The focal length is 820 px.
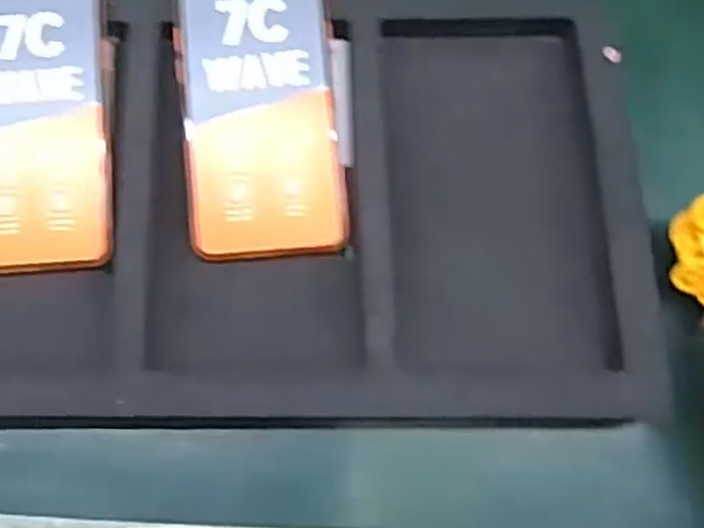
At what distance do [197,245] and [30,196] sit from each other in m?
0.088

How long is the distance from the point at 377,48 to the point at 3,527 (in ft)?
0.969

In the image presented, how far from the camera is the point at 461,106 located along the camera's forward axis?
435mm

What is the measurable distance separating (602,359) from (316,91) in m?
0.183

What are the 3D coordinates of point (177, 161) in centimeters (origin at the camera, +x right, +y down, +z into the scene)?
(-8.7, -5.2, 39.9)

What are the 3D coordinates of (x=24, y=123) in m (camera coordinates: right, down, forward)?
(-0.166, -0.072, 0.394)

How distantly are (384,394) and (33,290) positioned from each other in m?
0.174

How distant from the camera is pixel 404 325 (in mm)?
393

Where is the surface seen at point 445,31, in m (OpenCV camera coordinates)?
(0.048, -0.123, 0.429)

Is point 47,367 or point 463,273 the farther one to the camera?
point 463,273

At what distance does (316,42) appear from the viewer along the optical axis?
1.331ft

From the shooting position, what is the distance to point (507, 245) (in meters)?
0.419

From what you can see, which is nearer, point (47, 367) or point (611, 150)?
point (47, 367)

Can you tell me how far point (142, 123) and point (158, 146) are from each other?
15 millimetres

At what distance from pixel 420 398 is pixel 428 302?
1.75 inches

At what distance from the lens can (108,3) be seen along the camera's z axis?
411 mm

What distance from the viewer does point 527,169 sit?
1.419ft

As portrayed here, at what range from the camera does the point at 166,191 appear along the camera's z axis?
397mm

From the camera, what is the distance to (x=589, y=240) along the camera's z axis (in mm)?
420

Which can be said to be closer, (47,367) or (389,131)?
(47,367)

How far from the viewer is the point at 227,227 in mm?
400
